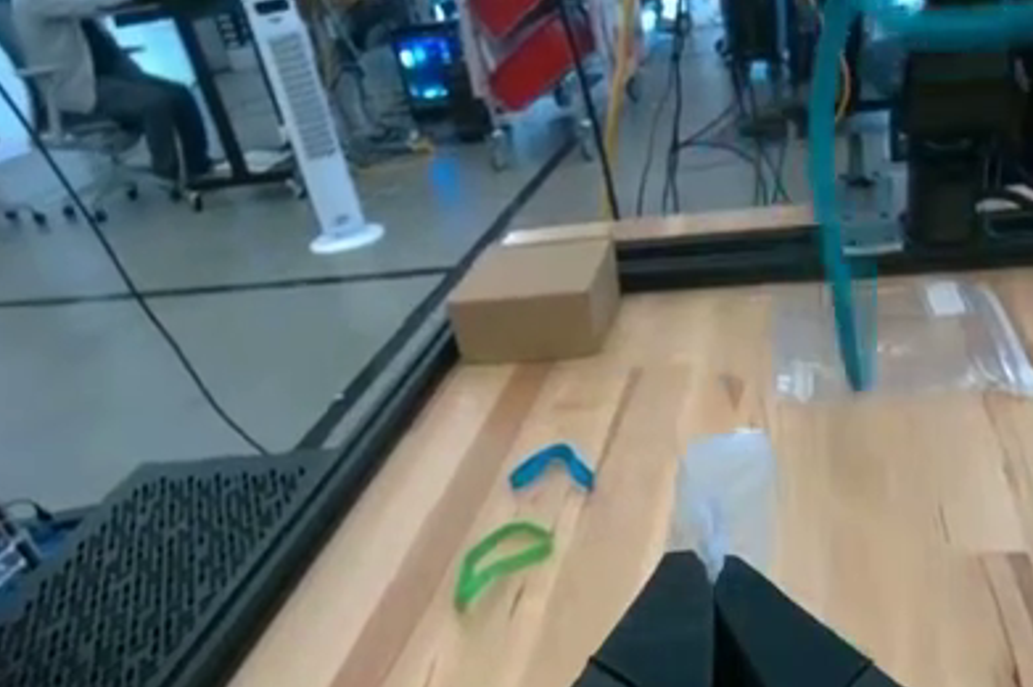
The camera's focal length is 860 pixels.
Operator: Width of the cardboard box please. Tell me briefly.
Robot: 4.8 in or so.
